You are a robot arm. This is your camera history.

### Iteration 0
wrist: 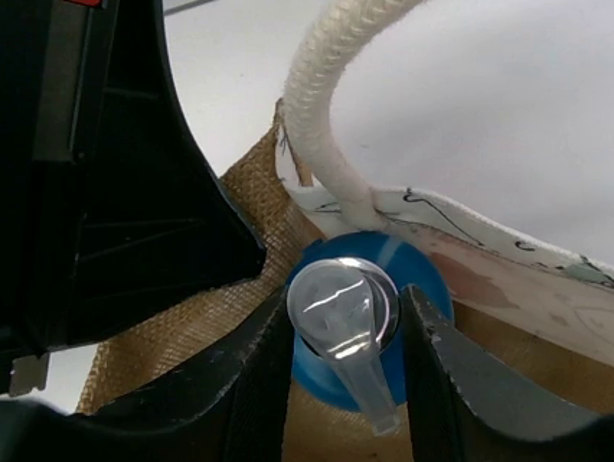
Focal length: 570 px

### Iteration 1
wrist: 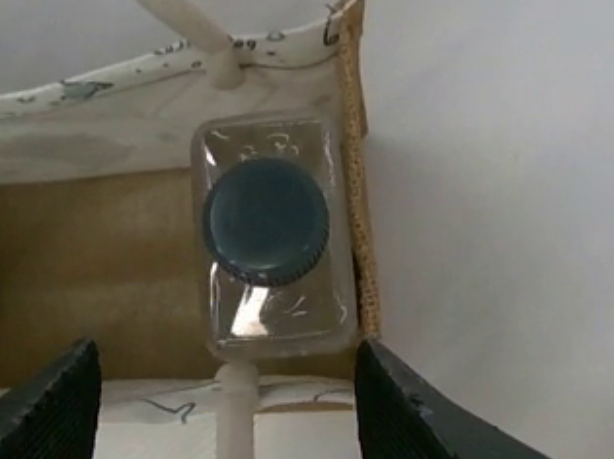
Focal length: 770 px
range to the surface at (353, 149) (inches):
9.1
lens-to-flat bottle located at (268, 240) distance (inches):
8.1
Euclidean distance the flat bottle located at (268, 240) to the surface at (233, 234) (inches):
0.4
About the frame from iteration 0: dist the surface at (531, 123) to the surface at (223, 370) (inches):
11.1
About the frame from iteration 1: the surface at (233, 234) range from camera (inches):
8.2
